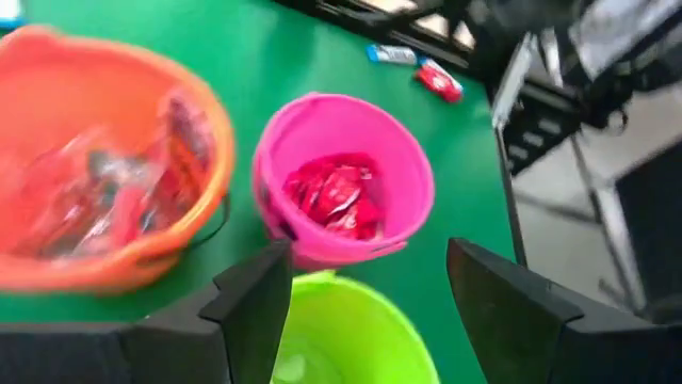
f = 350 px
Relative to my fingers, the orange bucket at pixel (64, 266) is on my left.
The axial distance from the jaws to the orange bucket at pixel (64, 266) is 4.6 centimetres.
From the hand camera's perspective, the orange bucket at pixel (64, 266) is offset from the gripper centerline by 3.3 centimetres down.
Relative to the gripper, the hot pink bucket at pixel (415, 175) is on the right.
Projected onto the approach axis, the distance from the fingertips to the hot pink bucket at pixel (415, 175) comes to 21.1 centimetres.
